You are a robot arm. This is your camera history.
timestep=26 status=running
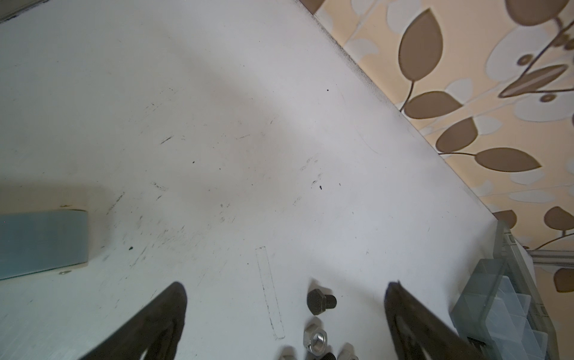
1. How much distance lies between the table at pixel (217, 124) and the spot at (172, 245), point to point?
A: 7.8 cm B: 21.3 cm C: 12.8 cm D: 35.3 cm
C: 12.8 cm
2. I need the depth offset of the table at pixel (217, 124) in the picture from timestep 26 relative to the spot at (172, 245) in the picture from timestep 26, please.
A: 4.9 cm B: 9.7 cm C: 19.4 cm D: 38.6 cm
A: 4.9 cm
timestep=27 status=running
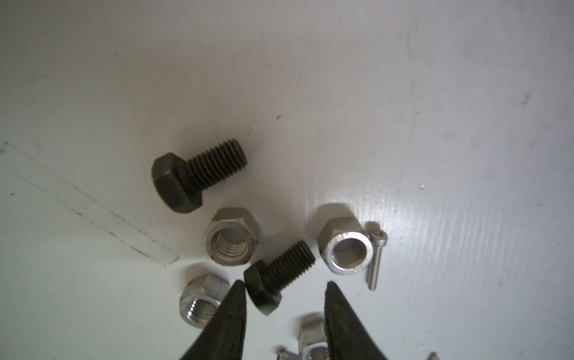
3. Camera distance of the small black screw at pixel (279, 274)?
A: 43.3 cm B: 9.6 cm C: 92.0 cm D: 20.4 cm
B: 9.6 cm
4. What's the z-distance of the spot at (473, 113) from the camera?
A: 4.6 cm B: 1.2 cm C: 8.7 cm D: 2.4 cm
C: 8.7 cm
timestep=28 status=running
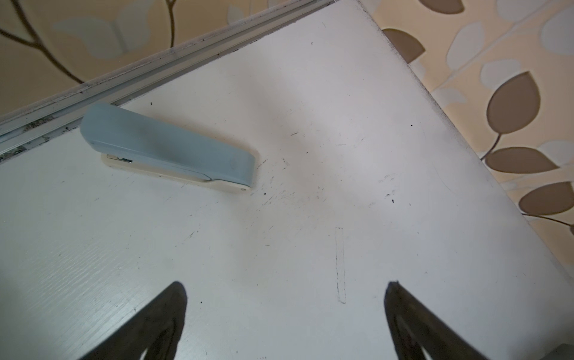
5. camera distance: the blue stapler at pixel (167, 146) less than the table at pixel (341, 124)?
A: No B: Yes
B: Yes
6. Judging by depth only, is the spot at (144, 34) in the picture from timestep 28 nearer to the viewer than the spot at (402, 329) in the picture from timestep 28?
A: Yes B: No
B: No
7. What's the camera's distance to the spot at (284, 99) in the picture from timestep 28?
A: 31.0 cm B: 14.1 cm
A: 31.0 cm
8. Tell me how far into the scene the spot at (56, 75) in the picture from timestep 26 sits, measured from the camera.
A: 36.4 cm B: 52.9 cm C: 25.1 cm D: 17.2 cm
D: 17.2 cm
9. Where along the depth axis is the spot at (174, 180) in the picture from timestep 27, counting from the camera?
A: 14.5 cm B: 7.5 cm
B: 7.5 cm
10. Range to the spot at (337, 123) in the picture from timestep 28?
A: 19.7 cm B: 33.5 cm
B: 33.5 cm
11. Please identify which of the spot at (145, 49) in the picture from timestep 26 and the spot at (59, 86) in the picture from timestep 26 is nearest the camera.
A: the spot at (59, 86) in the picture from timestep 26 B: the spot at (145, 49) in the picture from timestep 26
A: the spot at (59, 86) in the picture from timestep 26
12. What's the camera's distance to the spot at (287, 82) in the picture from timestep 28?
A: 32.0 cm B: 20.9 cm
A: 32.0 cm
